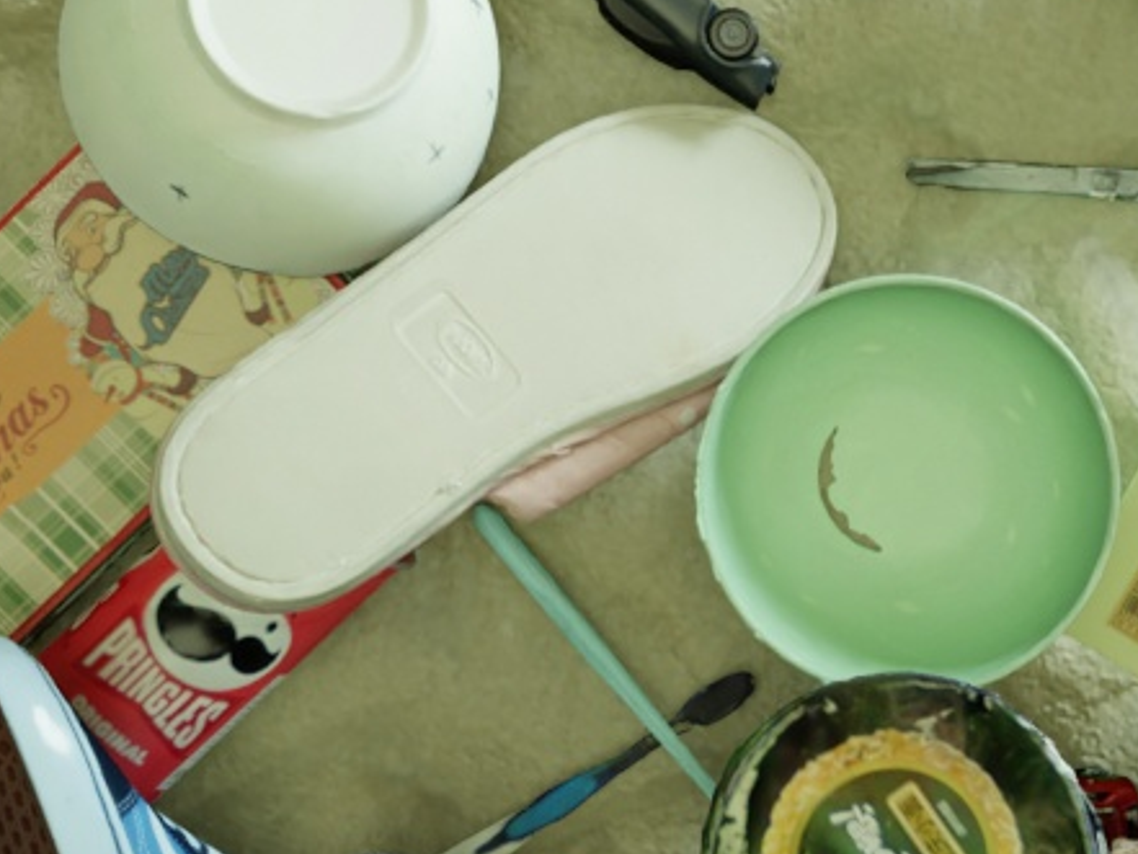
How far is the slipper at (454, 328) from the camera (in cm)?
84.2
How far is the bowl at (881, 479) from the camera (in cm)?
86.6
